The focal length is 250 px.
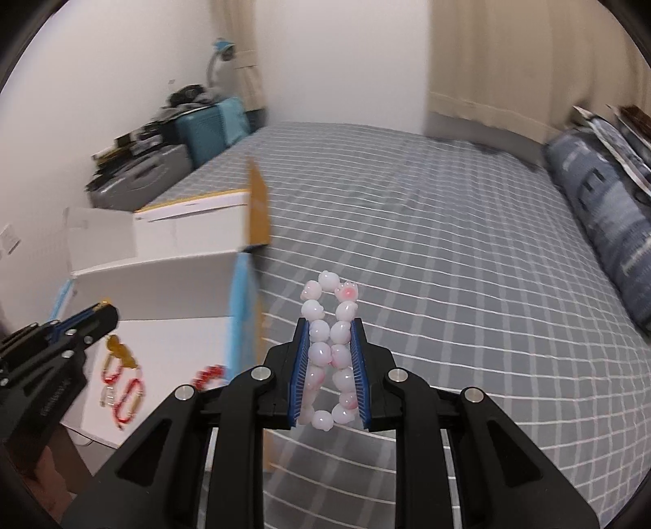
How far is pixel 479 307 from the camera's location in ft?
1.152

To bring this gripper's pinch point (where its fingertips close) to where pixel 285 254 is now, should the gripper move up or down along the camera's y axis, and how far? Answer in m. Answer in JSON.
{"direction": "up", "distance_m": 0.055}

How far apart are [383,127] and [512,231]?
0.762 metres

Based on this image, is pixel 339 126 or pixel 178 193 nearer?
pixel 178 193

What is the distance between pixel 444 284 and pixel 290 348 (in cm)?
36.8

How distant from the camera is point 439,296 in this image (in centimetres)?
37.5

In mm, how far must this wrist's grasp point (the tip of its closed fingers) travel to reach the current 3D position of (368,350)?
42

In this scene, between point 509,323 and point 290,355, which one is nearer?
point 290,355

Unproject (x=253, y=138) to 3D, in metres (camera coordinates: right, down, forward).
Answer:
(-0.375, -0.604, 1.048)

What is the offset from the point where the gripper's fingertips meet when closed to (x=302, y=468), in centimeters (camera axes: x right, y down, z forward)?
(-3.2, 17.6, 6.7)

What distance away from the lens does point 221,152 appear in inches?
40.12

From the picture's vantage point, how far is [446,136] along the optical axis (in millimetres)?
928

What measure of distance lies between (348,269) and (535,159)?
1.092 meters

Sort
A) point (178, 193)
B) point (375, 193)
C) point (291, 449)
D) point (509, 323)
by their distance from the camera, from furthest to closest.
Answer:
1. point (178, 193)
2. point (375, 193)
3. point (509, 323)
4. point (291, 449)

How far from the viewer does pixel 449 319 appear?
338 mm

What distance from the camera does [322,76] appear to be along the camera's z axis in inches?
36.89

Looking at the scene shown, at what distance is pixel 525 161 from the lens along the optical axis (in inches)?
31.34

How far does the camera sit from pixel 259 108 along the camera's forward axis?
3.493ft

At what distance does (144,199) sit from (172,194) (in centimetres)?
14.0

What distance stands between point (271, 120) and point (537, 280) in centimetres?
138.0

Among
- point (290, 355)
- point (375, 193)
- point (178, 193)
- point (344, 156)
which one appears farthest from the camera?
point (344, 156)

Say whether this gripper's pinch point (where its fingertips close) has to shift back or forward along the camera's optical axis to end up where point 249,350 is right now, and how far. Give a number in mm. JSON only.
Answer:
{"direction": "forward", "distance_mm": 108}

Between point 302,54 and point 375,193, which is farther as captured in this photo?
point 302,54

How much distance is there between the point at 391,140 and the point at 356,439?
3.352ft

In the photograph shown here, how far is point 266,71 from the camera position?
98.2cm

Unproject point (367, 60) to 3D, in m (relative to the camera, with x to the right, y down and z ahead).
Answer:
(0.154, -0.898, 0.822)

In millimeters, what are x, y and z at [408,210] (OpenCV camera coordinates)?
(189, -135, 589)
